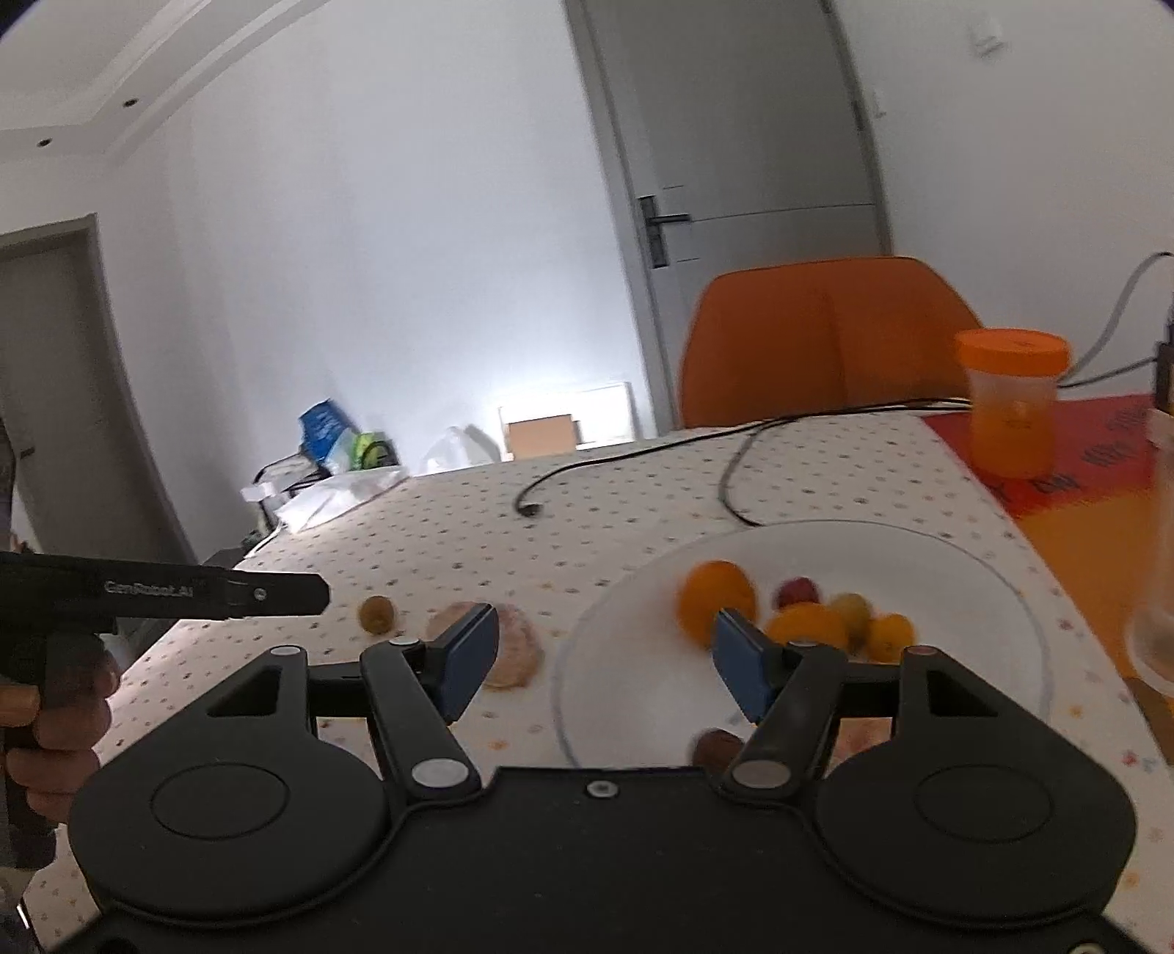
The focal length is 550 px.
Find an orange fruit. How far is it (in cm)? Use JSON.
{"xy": [715, 588], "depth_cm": 25.2}
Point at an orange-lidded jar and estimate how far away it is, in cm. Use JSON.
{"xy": [1017, 369], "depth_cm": 30.7}
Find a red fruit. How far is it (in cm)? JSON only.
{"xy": [797, 591], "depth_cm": 25.4}
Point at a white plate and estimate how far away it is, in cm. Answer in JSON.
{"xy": [637, 690], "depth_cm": 23.3}
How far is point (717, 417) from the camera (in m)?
0.710
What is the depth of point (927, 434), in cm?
44.0
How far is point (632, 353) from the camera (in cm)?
175.4
